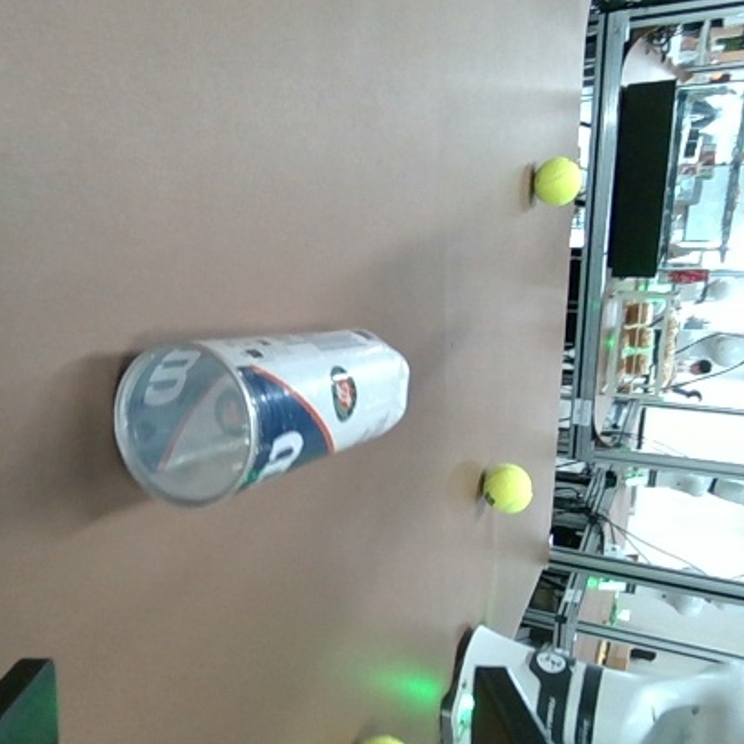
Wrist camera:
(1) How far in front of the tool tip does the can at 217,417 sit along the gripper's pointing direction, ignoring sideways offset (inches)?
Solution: About 6.0in
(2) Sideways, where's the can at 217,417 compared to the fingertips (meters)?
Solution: Left 0.030m
